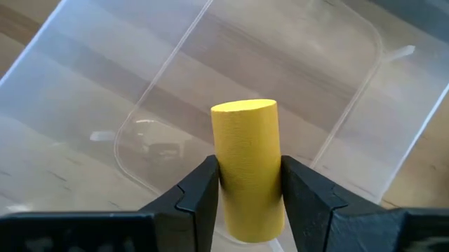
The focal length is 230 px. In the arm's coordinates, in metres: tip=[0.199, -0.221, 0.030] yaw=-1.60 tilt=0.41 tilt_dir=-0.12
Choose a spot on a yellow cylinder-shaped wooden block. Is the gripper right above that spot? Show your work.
Yellow cylinder-shaped wooden block: at (246, 166)
Going straight down, the gripper lands at: (251, 165)
Offset right in the picture ≈ -0.004 m
Offset up in the picture ≈ 0.001 m
Picture right, in the arm's axes = (cos(yaw), sin(yaw)) = (cos(-1.60), sin(-1.60)) = (-0.029, -1.000)
Picture up, in the arm's axes = (-sin(yaw), cos(yaw)) = (1.000, -0.029)
Move = offset right × picture right + offset up × picture up = -0.004 × (-0.029, -1.000) + 0.001 × (1.000, -0.029) = (0.001, 0.004) m
Goal = tip + move = (0.199, -0.221) + (0.001, 0.004) = (0.200, -0.217) m
Distance to move = √(0.001² + 0.004²) = 0.004 m
Lined up (within 0.02 m)? 0.004 < 0.02, so yes
